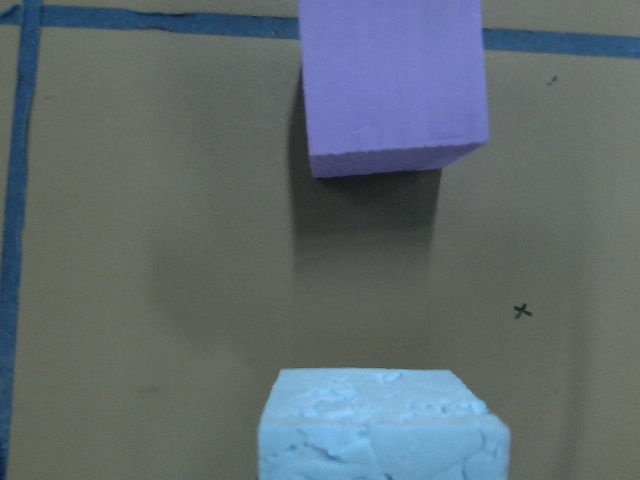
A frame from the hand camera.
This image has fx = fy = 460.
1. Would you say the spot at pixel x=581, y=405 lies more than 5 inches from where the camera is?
Yes.
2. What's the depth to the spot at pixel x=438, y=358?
8.4 inches.
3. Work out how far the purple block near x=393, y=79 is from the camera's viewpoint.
5.9 inches.
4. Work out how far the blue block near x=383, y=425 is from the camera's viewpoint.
4.4 inches.
